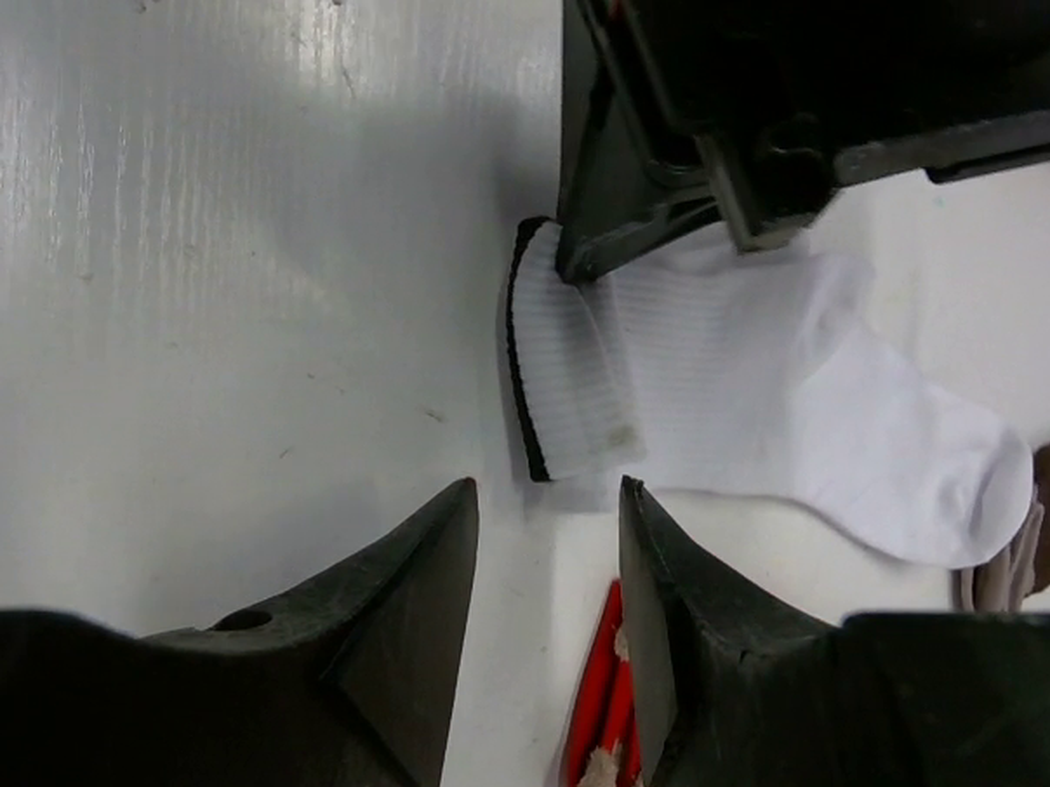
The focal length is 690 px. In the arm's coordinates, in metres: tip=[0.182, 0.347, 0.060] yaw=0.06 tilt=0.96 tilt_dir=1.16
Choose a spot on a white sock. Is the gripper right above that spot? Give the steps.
White sock: pixel (708, 369)
Spot straight below the gripper: (452, 469)
Error right in the image ≈ 0.097 m
Error up in the image ≈ 0.028 m
Image right, in the arm's axes = (cos(yaw), sin(yaw)) = (cos(0.06), sin(0.06)) = (0.998, 0.060)
Image up, in the arm's axes = (-sin(yaw), cos(yaw)) = (-0.060, 0.998)
Move = error right × image right + error up × image up = 0.097 × (0.998, 0.060) + 0.028 × (-0.060, 0.998) = (0.095, 0.034) m
Goal = tip + move = (0.182, 0.347) + (0.095, 0.034) = (0.277, 0.381) m
Distance to move = √(0.095² + 0.034²) = 0.101 m
Lined up (within 0.02 m)? 0.101 ≥ 0.02, so no
